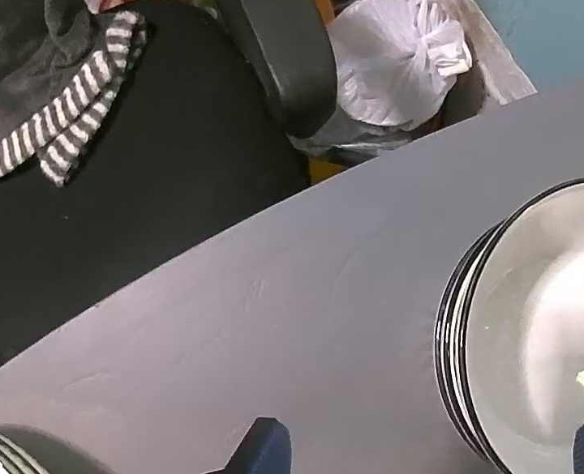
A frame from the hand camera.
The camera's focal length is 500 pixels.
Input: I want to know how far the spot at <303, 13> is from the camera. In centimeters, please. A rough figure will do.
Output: 32 centimeters, roughly.
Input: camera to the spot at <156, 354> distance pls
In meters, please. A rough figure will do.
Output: 0.20 meters or so.
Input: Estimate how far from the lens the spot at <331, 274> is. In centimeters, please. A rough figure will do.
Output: Estimated at 20 centimeters.
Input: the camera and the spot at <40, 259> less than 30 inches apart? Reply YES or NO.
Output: YES.
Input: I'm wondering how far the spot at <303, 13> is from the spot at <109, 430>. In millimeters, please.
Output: approx 274 millimeters
